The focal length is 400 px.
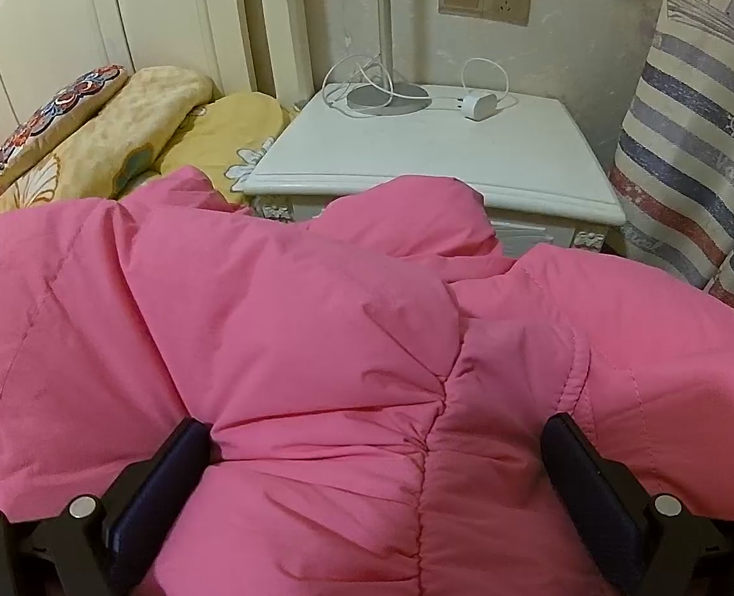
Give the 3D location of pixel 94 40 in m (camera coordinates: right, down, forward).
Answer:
(-0.683, -0.652, 0.652)

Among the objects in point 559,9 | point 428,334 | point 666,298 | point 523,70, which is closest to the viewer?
point 428,334

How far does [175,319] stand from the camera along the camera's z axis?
0.344ft

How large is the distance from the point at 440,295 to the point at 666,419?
0.267 feet

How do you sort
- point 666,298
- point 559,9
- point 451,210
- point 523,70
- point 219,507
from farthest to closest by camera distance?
1. point 523,70
2. point 559,9
3. point 451,210
4. point 666,298
5. point 219,507

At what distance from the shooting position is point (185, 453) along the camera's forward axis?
84 mm

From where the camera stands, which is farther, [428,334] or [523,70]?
[523,70]

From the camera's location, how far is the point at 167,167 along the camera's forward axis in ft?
1.96

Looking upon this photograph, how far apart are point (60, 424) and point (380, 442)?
92 mm

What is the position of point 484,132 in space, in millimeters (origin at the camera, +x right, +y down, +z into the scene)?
(184, -263, 569)

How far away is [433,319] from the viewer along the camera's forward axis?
0.10 m

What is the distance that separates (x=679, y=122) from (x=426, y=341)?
566 millimetres

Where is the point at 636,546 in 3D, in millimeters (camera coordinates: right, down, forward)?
(51, 46, 51)

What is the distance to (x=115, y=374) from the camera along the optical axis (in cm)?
10.0

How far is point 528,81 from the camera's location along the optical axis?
0.68 m

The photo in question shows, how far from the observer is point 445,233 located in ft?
0.53

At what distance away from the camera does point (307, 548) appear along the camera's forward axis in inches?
2.51

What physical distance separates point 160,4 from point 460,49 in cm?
65.2

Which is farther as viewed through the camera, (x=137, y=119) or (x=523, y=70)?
(x=523, y=70)

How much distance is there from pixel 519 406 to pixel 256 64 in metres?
0.87

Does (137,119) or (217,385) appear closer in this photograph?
(217,385)

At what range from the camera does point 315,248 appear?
0.11 m

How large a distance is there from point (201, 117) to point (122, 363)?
73.1 centimetres
